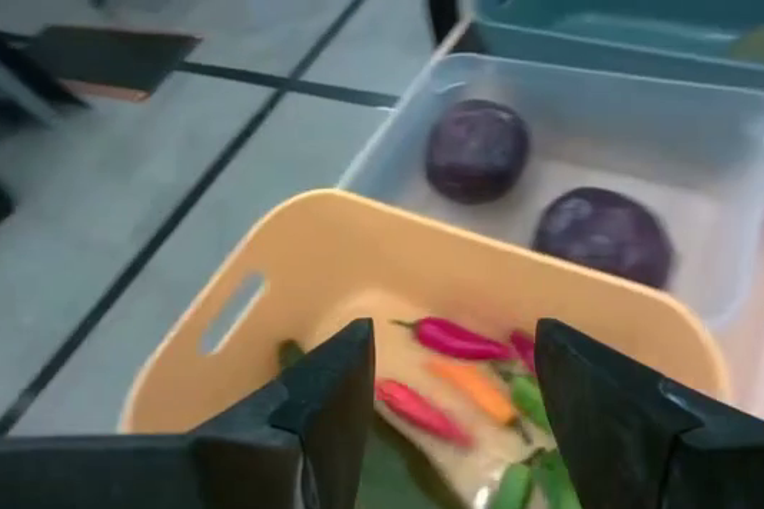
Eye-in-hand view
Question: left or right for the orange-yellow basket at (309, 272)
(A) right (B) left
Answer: B

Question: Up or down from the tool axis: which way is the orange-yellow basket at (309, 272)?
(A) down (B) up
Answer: A

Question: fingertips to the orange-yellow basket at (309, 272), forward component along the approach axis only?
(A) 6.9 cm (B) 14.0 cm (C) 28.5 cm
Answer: B

